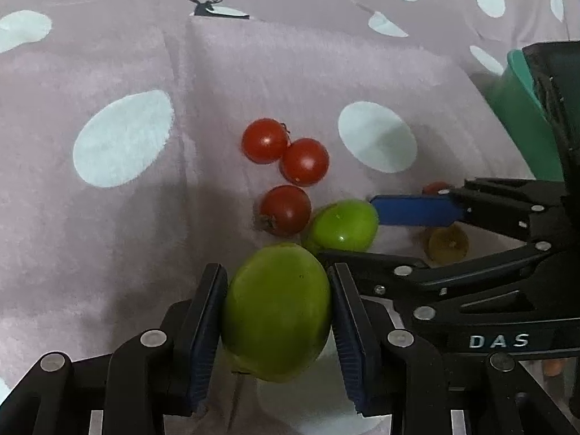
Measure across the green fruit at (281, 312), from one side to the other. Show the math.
True size ≈ 3.2 cm
Opposite edges: (223, 308), (331, 316)
Size in pixels = √((331 - 223)² + (316 - 308)²) = 108 px
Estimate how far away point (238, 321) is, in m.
0.093
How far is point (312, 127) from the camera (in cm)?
25.0
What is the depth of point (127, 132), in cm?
18.1
